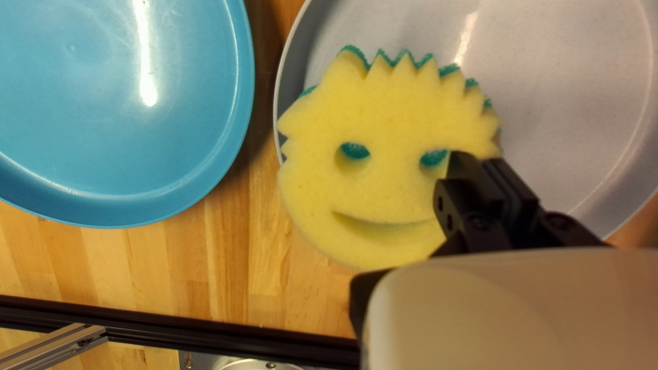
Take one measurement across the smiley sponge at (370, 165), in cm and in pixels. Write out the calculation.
Physical span ≈ 9.0 cm
Endpoints: (317, 247), (436, 65)
Span in pixels = √((436 − 317)² + (247 − 65)²) = 217 px
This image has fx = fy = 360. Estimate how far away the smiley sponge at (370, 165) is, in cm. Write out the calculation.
Depth = focal length × physical span / span in pixels = 360 × 9.0 / 217 = 14.9 cm
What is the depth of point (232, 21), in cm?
21.9
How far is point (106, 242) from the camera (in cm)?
31.0
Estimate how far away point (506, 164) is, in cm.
13.7
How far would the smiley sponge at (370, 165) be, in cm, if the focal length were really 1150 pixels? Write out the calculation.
Depth = focal length × physical span / span in pixels = 1150 × 9.0 / 217 = 47.7 cm
